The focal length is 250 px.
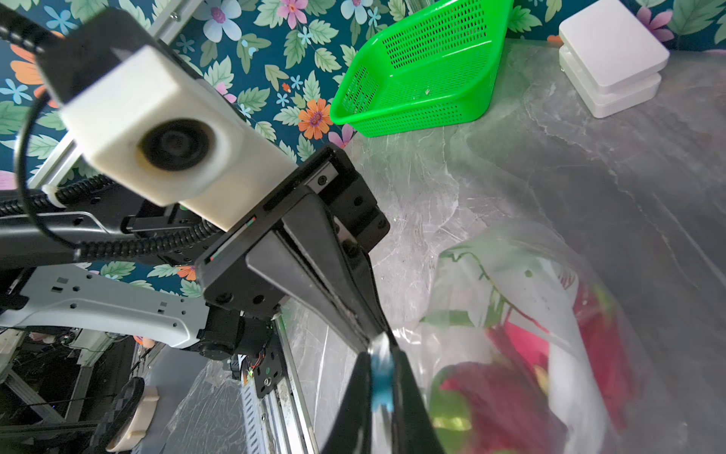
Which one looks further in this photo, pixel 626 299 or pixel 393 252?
pixel 393 252

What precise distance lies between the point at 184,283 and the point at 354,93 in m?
0.675

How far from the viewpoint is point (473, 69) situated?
53.1 cm

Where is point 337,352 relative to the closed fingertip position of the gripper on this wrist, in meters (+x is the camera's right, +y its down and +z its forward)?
(-0.062, 0.155, 0.331)

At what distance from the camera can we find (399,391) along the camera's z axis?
0.070 metres

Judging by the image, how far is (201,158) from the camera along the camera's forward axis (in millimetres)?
87

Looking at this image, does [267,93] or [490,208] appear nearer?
[490,208]

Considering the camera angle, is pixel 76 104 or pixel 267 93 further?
pixel 267 93

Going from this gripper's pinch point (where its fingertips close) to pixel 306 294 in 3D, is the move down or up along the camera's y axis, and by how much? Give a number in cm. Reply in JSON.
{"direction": "up", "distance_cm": 2.1}

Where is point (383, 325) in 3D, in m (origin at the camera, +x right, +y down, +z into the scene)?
(0.004, 0.043, 0.111)

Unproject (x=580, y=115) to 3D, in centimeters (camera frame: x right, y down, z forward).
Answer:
(30.0, -14.3, 37.0)

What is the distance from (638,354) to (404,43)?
0.669 m

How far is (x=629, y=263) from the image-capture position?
27.4 cm

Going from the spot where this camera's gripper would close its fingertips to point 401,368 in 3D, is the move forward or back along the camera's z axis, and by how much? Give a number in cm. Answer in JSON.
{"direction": "back", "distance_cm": 1.7}

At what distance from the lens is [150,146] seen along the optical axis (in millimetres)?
72

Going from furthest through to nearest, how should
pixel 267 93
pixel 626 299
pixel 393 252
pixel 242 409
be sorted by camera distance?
1. pixel 267 93
2. pixel 242 409
3. pixel 393 252
4. pixel 626 299

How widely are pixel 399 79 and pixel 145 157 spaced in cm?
69.4

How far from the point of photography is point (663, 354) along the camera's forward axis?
0.235 meters

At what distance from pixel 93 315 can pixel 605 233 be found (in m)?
0.618

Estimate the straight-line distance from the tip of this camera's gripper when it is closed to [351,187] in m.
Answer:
0.090

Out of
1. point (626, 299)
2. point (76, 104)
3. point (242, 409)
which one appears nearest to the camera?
point (76, 104)

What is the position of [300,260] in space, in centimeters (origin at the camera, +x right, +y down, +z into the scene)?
(-3.4, 1.7, 11.7)

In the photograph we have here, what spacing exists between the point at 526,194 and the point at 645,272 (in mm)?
148

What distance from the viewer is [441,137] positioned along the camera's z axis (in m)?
0.504

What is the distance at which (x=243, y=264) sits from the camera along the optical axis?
121 mm

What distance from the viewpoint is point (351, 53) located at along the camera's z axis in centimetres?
65.4

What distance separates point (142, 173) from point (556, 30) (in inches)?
24.44
